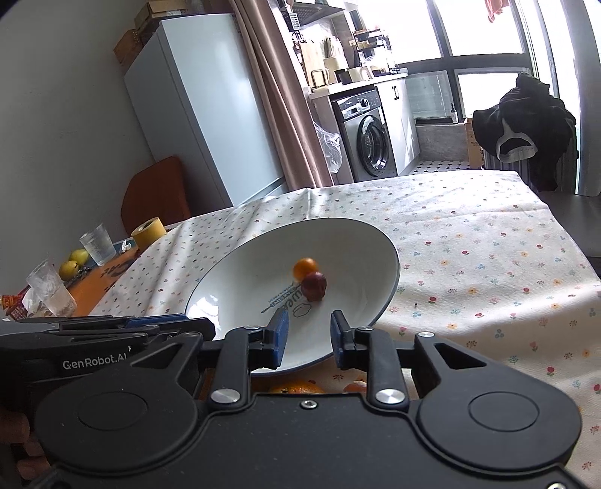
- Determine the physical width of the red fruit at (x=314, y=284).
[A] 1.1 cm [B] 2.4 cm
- B
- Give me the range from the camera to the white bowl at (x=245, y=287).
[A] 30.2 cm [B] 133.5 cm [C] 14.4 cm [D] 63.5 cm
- A
